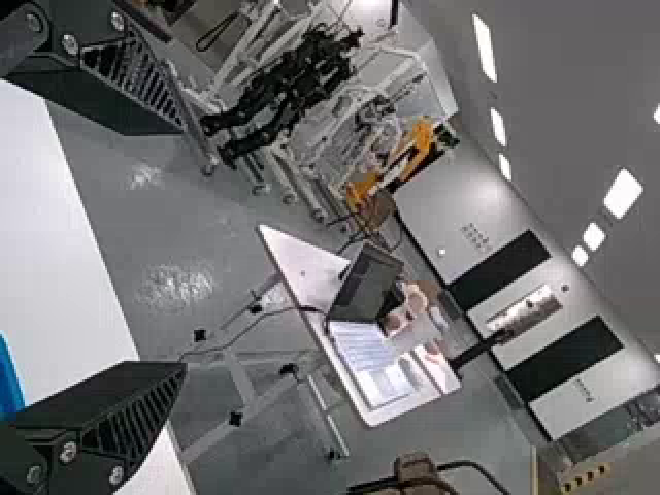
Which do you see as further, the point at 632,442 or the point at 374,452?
the point at 632,442

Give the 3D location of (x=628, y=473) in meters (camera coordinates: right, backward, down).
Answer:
(4.191, -6.121, 3.185)

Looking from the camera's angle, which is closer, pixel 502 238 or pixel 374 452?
pixel 374 452

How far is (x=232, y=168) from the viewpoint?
11.559 ft

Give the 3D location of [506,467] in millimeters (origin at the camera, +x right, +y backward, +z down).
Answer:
(1913, -4778, 2389)

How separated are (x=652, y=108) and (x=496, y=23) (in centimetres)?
200.5

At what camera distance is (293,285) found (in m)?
1.147

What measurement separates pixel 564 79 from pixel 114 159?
3.887 meters

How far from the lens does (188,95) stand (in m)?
3.348

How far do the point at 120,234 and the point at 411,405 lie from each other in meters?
1.404

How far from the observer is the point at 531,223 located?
7.438 m

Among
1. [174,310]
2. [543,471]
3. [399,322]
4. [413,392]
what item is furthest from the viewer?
[543,471]

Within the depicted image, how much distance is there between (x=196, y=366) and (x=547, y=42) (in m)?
3.970

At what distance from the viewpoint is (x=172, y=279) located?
2031 millimetres

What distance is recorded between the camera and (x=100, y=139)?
7.461 feet

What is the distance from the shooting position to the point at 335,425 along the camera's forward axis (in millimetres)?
2319

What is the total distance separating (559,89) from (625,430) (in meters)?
6.323

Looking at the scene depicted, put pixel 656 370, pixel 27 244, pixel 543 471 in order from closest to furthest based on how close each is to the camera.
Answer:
1. pixel 27 244
2. pixel 543 471
3. pixel 656 370

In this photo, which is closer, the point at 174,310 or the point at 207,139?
the point at 174,310

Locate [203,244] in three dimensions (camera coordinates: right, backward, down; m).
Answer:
(-0.683, -2.441, -0.016)

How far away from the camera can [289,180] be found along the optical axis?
15.307 ft

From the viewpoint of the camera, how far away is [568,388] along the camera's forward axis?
25.080ft

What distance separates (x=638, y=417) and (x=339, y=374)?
868.9 centimetres
